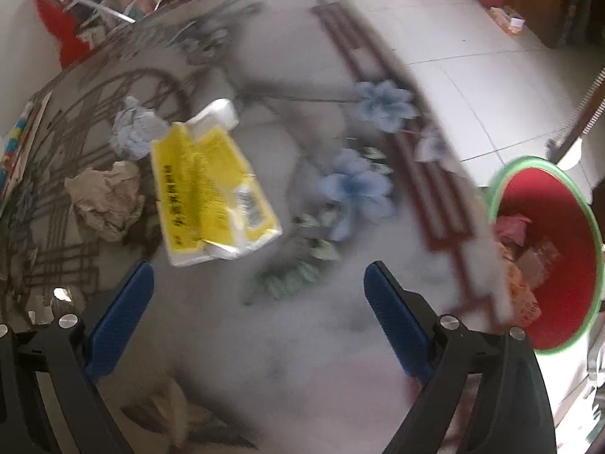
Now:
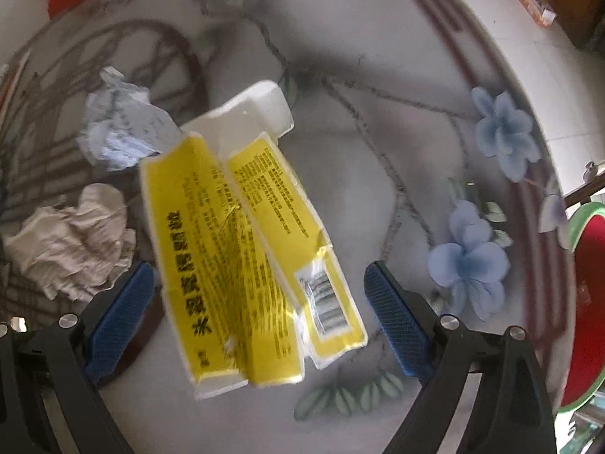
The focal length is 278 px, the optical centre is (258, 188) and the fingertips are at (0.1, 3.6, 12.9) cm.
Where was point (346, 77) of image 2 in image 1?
[272, 93]
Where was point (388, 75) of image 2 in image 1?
[299, 86]
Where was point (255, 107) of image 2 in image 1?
[215, 113]
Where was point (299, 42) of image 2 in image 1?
[247, 75]
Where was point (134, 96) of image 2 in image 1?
[146, 113]
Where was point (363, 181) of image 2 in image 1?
[278, 147]
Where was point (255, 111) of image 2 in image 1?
[215, 115]
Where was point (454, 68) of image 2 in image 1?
[347, 73]
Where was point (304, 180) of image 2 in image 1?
[242, 147]
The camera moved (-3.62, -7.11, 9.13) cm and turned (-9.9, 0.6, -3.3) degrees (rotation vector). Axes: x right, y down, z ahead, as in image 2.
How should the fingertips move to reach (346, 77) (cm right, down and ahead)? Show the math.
Same point in image 1: (272, 93)
Lens distortion: too large to triangulate
Estimated depth ~ 15.6 cm
Right of the camera ~ 5.4 cm
Down from the camera ~ -6.9 cm
From the fingertips = (right, down, depth) - fingertips = (5.4, -6.9, 15.6) - (0.1, 3.6, 12.9) = (5.3, -10.5, 2.7) cm
Would closing now pinch that exact spot? no
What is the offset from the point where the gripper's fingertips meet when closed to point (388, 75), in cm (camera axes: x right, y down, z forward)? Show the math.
Same point in image 1: (299, 86)
Lens distortion: too large to triangulate
Estimated depth ~ 14.8 cm
Right of the camera ~ 8.1 cm
Down from the camera ~ -7.0 cm
From the fingertips = (right, down, depth) - fingertips = (8.1, -7.0, 14.8) - (0.1, 3.6, 12.9) = (8.0, -10.6, 1.9) cm
Would closing now pinch that exact spot? no
